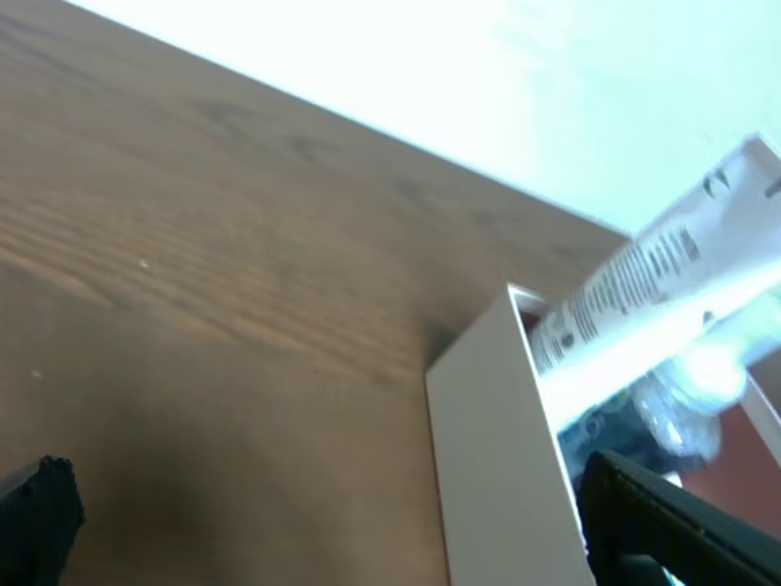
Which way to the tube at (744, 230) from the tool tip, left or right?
right
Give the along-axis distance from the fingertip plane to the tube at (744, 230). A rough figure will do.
5in
